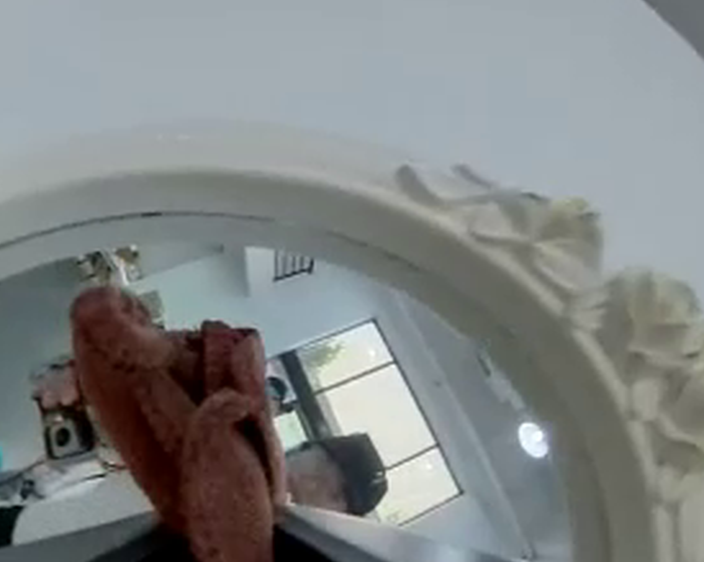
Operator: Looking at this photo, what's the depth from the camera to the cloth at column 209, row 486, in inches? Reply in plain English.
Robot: The depth of the cloth at column 209, row 486 is 3.0 inches.
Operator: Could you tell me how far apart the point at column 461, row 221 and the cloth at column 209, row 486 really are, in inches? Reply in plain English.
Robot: The 3D distance between the point at column 461, row 221 and the cloth at column 209, row 486 comes to 6.4 inches.
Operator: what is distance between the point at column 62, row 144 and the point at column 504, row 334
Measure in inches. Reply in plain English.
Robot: The distance from the point at column 62, row 144 to the point at column 504, row 334 is 10.8 inches.
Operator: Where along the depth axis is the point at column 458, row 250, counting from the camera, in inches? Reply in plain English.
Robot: Looking through the camera, the point at column 458, row 250 is about 7.7 inches away.
